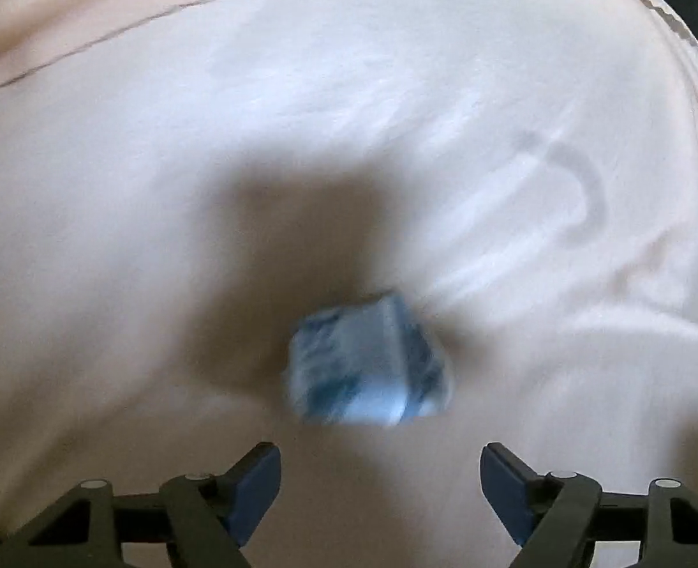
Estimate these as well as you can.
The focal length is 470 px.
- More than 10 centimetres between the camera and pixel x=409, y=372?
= yes
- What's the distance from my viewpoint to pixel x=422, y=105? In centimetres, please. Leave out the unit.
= 20.0
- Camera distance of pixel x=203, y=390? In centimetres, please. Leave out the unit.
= 21.7
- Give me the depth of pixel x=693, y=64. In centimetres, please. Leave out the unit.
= 22.9
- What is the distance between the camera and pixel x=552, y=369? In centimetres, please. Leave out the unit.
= 20.1
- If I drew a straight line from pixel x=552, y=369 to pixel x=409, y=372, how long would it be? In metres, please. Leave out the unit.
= 0.069
